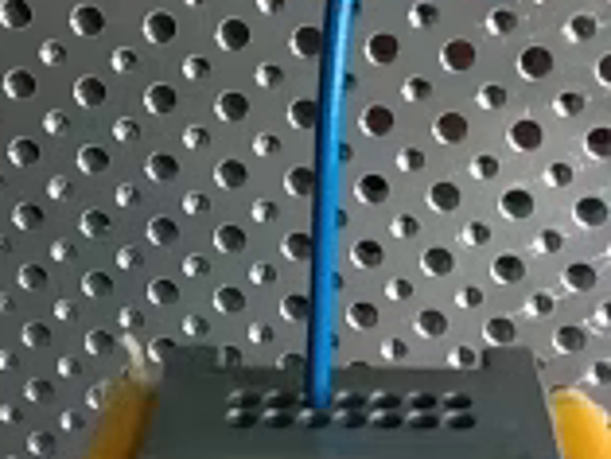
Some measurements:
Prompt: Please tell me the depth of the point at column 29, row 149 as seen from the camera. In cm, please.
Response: 34.1 cm

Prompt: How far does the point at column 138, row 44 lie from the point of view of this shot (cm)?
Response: 31.9 cm

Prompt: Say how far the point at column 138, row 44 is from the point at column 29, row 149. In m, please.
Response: 0.049 m

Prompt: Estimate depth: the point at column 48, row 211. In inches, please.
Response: 13.5 in

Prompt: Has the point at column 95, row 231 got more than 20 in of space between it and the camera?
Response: No

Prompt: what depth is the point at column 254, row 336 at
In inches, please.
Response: 13.9 in

